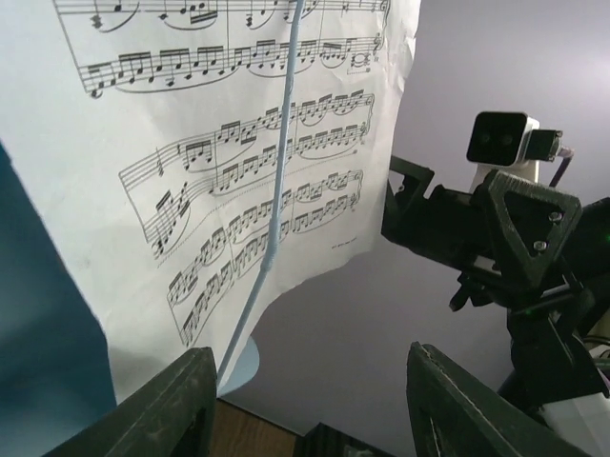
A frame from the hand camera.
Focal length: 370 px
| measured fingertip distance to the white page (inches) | 4 |
